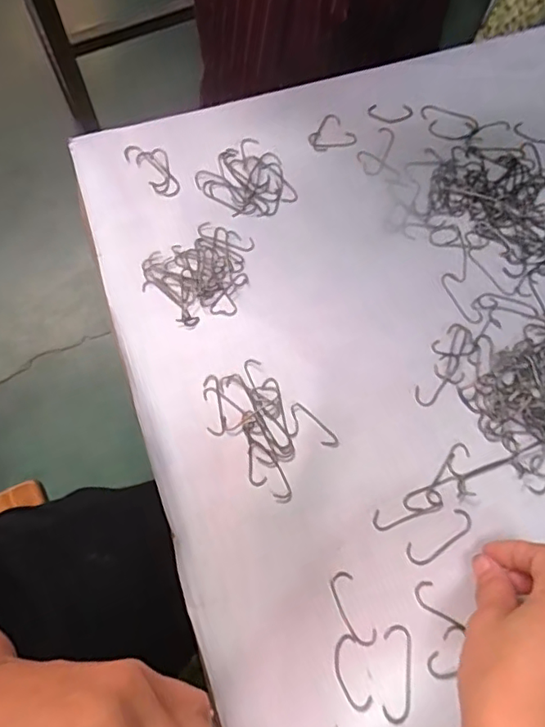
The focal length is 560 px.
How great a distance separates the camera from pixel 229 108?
446mm

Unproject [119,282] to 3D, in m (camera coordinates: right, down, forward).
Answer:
(-0.107, -0.057, 0.390)

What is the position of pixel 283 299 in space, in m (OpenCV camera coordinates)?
(0.008, -0.045, 0.395)

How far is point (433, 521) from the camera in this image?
349 millimetres

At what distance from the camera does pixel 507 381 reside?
0.378 m

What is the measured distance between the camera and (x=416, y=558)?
0.341 metres

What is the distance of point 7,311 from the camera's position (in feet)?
3.981

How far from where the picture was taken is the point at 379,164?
0.439 m

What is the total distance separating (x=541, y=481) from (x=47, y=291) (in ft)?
3.634

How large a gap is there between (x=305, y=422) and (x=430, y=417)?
0.084m

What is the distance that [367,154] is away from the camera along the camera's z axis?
44.1cm

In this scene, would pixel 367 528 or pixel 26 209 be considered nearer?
pixel 367 528

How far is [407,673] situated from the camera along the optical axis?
1.052 ft

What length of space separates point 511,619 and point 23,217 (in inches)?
55.19

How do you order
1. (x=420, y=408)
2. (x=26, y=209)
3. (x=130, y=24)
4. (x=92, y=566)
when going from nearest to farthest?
(x=420, y=408) < (x=92, y=566) < (x=130, y=24) < (x=26, y=209)

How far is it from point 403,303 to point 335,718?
0.261 metres

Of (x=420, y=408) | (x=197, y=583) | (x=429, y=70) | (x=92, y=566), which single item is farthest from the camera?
(x=429, y=70)

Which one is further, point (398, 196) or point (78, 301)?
point (78, 301)

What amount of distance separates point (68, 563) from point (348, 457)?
0.226 m

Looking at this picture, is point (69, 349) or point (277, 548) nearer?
point (277, 548)

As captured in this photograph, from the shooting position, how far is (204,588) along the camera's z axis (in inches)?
12.91

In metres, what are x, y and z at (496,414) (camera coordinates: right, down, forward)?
(0.149, 0.034, 0.371)

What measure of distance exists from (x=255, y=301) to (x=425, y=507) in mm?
177
